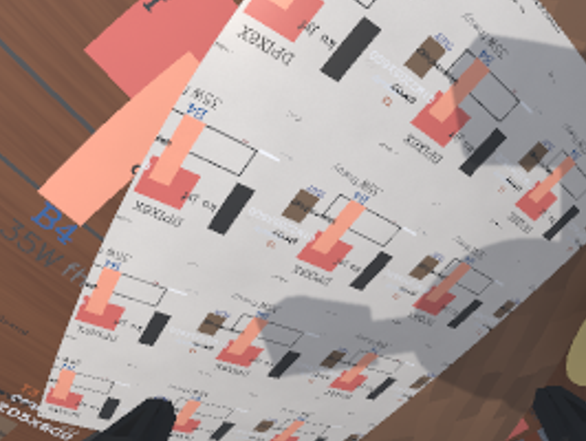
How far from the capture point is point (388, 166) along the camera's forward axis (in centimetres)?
17.9

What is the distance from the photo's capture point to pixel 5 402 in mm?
221

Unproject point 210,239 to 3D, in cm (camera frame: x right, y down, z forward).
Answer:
(-3.2, 0.7, 18.4)

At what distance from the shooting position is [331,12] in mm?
140

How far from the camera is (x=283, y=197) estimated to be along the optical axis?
17.9 centimetres

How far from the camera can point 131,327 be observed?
204 mm

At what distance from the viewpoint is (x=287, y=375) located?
24.6cm

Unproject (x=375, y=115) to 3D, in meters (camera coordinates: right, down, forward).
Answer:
(0.028, -0.037, 0.165)

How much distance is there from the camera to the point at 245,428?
0.893 feet

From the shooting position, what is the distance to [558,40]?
0.506ft

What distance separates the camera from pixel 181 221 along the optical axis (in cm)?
17.7

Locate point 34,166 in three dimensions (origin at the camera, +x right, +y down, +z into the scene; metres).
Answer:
(-0.091, -0.021, 0.153)
